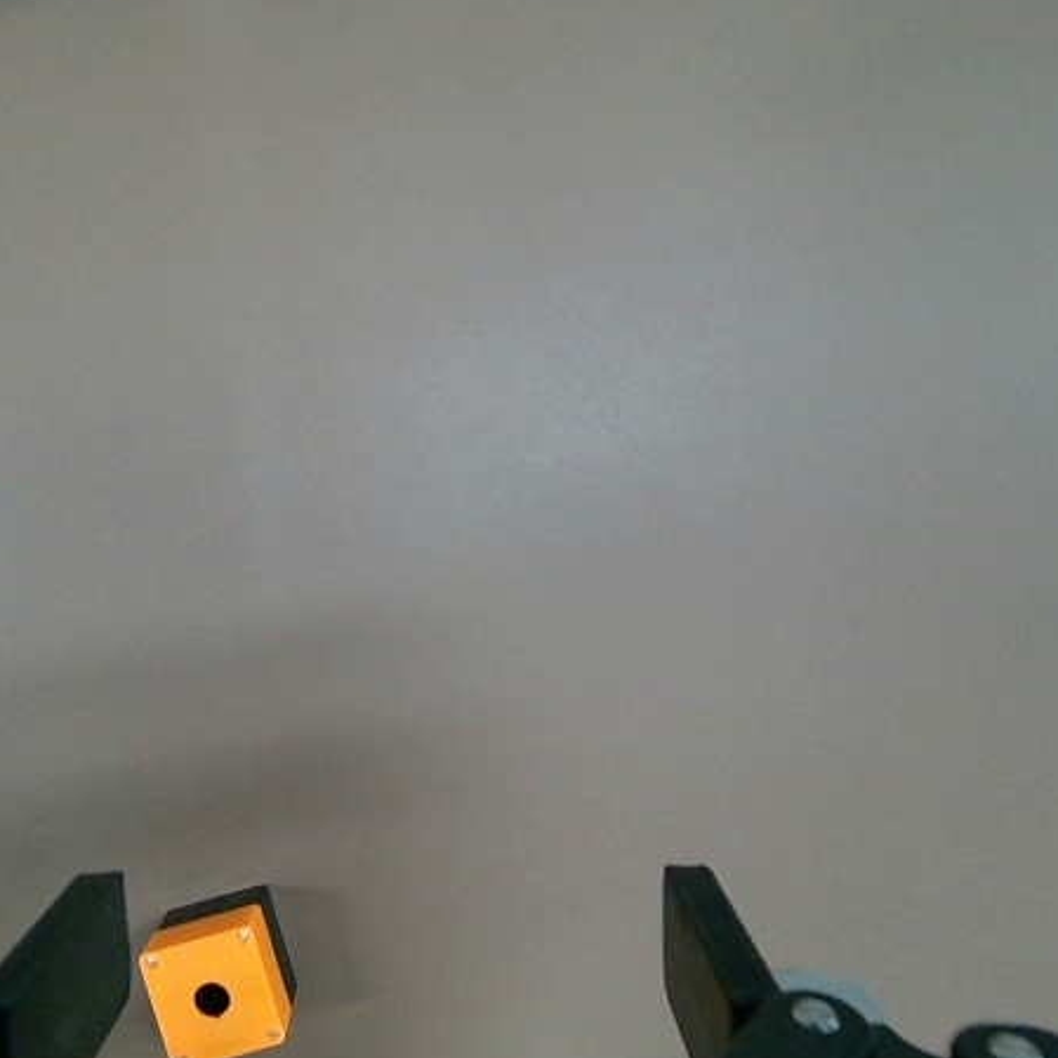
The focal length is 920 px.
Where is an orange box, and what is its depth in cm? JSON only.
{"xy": [217, 969], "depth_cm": 55.9}
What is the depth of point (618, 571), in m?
0.61
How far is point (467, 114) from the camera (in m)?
0.59
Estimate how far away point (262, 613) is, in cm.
60.5
